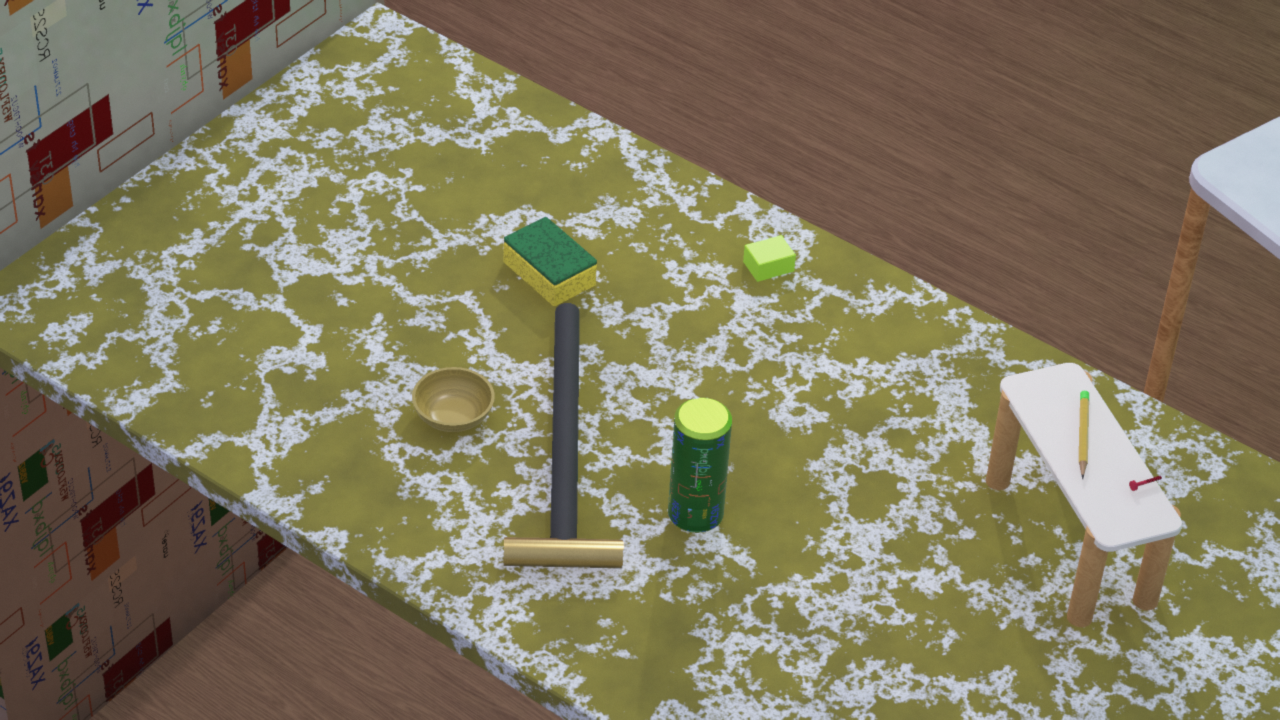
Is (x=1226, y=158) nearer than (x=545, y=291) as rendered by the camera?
No

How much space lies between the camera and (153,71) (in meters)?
2.929

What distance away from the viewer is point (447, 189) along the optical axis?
2.988 m

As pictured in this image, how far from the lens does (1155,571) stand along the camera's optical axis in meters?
2.564

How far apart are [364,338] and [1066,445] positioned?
0.715 metres

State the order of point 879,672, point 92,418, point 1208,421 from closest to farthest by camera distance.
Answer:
point 879,672 < point 92,418 < point 1208,421

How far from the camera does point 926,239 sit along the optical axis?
4100 mm

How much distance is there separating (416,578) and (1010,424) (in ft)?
1.881

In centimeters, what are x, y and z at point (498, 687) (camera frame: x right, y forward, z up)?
(-17.4, 347.0, -40.4)

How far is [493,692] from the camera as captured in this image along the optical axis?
346.4 cm

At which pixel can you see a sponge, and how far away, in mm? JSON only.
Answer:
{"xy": [550, 261], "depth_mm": 2860}

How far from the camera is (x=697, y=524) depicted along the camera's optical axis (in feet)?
8.646

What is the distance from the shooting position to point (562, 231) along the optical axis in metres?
2.893

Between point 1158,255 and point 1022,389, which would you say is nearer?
point 1022,389

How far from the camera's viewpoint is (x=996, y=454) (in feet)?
8.775

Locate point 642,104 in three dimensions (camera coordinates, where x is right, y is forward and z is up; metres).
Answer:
(0.004, 4.297, 0.390)

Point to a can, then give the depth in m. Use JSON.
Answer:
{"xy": [699, 465], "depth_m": 2.580}

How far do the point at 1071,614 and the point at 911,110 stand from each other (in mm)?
1839

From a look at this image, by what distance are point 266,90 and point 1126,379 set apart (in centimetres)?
139.4
